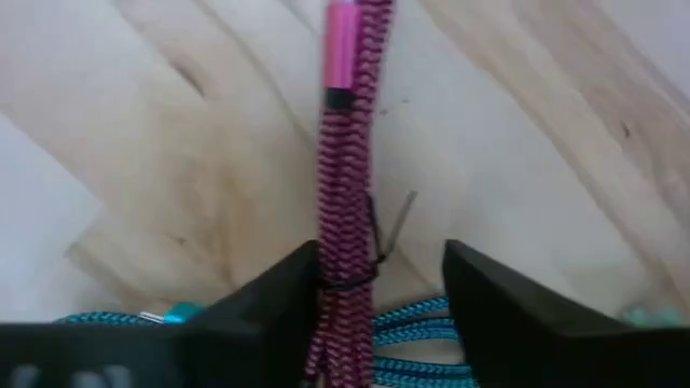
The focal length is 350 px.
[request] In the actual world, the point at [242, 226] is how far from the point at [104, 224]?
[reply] Just about 4.3cm.
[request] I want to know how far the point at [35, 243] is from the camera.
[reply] Looks like 10.8cm.
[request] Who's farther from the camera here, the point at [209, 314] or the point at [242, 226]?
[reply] The more distant is the point at [242, 226].
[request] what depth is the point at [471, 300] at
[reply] Looks like 8.4cm.
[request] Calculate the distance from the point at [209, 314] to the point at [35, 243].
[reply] The distance is about 8.8cm.
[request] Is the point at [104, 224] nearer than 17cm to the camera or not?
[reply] yes
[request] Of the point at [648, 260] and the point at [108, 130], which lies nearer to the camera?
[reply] The point at [108, 130], it seems.
